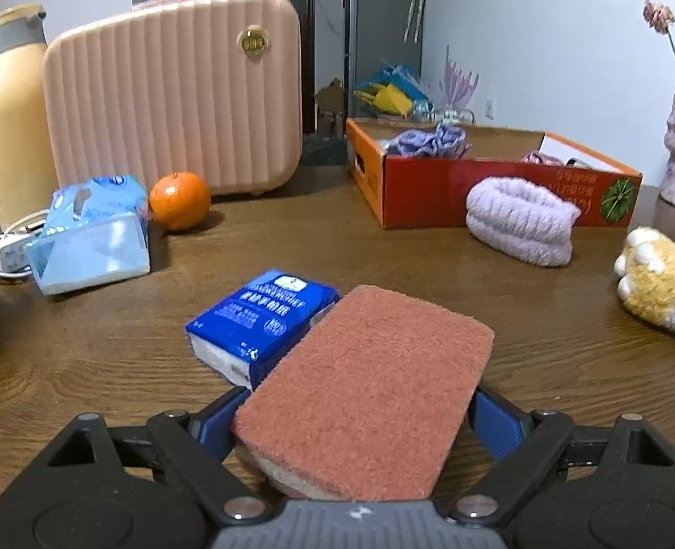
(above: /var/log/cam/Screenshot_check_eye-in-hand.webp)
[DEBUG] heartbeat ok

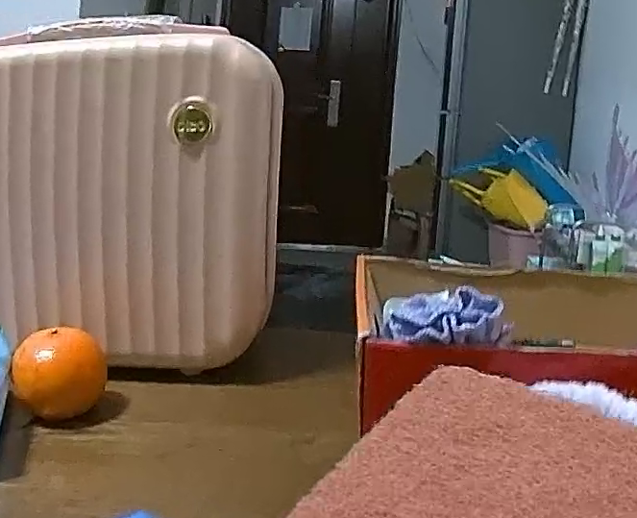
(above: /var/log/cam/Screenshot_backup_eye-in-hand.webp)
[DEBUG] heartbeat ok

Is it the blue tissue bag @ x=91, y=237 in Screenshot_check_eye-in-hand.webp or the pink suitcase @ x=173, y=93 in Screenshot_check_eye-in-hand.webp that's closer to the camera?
The blue tissue bag
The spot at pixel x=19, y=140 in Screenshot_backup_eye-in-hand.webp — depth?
18.1 in
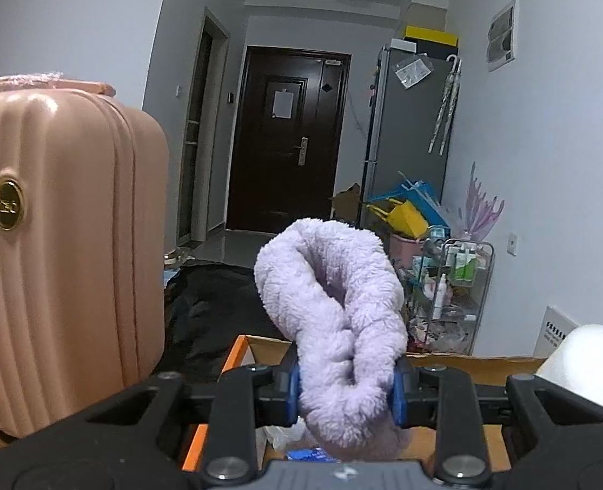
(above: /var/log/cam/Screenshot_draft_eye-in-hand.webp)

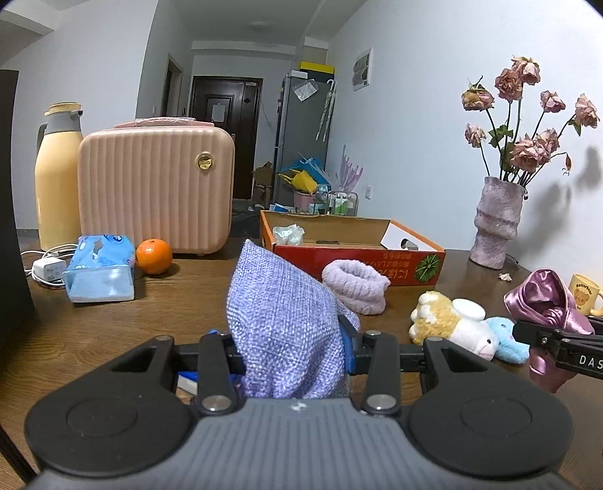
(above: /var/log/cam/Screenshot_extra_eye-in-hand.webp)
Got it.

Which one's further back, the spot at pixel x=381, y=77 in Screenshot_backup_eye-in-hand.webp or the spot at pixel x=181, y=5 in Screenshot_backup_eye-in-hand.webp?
The spot at pixel x=381, y=77 in Screenshot_backup_eye-in-hand.webp
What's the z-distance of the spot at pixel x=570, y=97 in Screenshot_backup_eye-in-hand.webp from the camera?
115.1 in
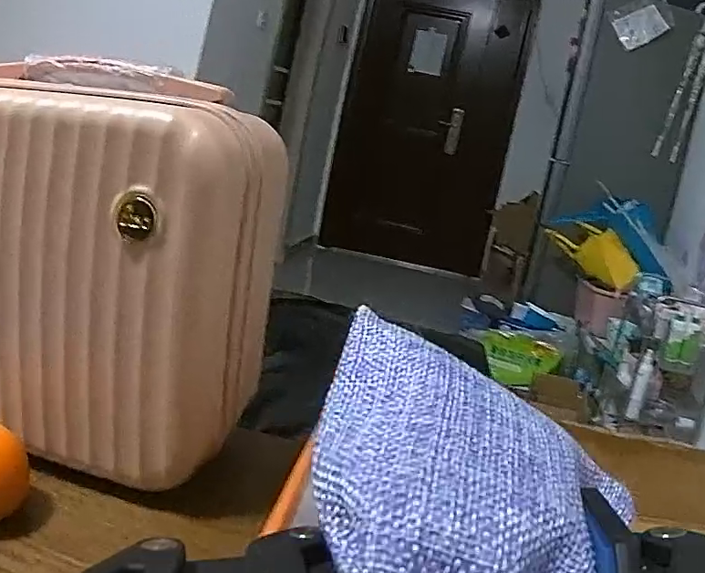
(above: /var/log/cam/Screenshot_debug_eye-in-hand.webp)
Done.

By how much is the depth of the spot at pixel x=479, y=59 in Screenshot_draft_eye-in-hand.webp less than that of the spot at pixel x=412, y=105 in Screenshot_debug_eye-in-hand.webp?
98.2 in
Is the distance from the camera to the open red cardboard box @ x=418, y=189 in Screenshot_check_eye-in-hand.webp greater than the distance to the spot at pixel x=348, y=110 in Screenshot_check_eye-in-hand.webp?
No
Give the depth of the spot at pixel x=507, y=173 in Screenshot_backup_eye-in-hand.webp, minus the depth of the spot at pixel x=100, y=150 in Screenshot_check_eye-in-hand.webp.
91.2 in
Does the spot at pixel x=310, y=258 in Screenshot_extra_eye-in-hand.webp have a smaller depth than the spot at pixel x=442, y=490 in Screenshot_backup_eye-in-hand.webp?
No
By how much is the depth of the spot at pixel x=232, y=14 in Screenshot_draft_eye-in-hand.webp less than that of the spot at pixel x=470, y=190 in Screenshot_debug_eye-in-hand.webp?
41.1 in
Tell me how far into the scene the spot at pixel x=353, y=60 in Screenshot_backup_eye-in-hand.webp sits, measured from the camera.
183.7 in
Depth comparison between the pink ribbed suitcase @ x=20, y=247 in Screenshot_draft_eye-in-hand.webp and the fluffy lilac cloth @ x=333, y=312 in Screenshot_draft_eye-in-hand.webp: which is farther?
The pink ribbed suitcase
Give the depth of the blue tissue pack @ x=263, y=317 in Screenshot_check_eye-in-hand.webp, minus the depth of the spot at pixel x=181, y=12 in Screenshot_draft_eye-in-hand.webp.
-87.4 in
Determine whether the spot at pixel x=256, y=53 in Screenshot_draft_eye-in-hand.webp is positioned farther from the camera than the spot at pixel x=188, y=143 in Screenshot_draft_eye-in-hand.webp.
Yes
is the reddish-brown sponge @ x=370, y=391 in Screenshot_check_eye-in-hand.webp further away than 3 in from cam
Yes
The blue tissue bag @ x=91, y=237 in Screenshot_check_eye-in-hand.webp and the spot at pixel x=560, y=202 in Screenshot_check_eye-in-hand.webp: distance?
15.2 in
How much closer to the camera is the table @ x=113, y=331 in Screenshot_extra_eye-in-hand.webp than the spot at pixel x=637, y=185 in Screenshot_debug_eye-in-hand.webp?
96.3 in
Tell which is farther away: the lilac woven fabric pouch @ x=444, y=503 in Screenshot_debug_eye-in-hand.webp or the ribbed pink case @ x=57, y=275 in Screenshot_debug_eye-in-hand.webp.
The ribbed pink case
